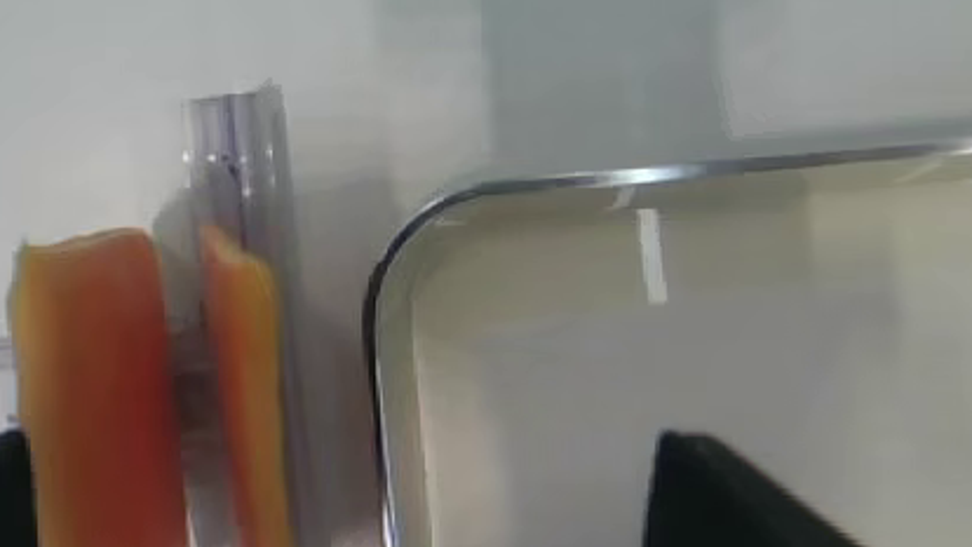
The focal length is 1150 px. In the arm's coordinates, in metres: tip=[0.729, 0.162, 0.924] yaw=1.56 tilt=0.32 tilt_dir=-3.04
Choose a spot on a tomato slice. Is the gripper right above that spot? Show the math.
Tomato slice: pixel (99, 421)
Spot straight below the gripper: (355, 302)
Gap right in the image ≈ -0.041 m
Gap up in the image ≈ -0.009 m
Image right, in the arm's axes = (cos(yaw), sin(yaw)) = (cos(1.56), sin(1.56)) = (0.011, 1.000)
Image up, in the arm's axes = (-sin(yaw), cos(yaw)) = (-1.000, 0.011)
Move = gap right × image right + gap up × image up = -0.041 × (0.011, 1.000) + (-0.009) × (-1.000, 0.011) = (0.009, -0.041) m
Goal = tip + move = (0.729, 0.162) + (0.009, -0.041) = (0.738, 0.121) m
Distance to move = √(0.009² + (-0.041)²) = 0.042 m
Lined up (within 0.02 m)? 0.042 ≥ 0.02, so no
